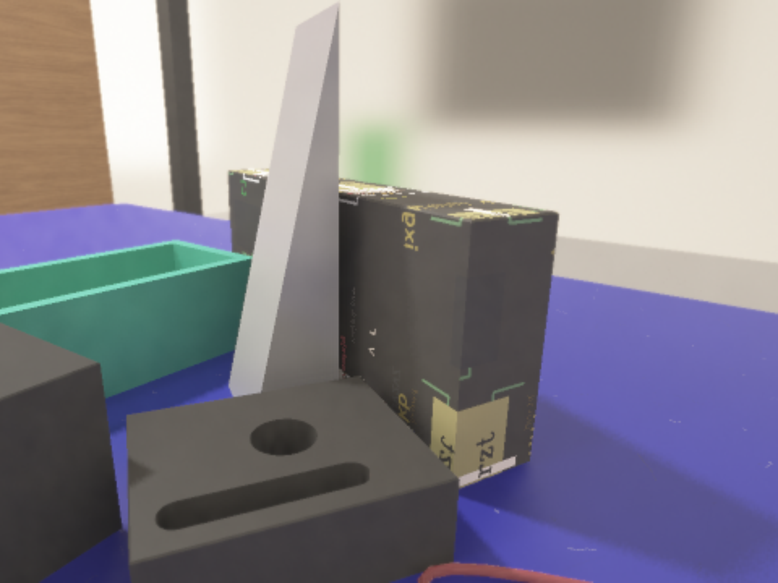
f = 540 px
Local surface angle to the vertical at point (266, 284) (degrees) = 13 deg
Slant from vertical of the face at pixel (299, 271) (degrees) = 0 deg
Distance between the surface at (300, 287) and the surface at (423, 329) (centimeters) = 5.3 cm
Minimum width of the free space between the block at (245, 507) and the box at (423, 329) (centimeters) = 1.1 cm
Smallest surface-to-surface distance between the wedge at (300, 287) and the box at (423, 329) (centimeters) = 0.5 cm
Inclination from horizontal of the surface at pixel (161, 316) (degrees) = 90 deg
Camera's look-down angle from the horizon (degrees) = 17 deg
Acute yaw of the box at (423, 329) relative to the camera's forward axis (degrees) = 34 deg
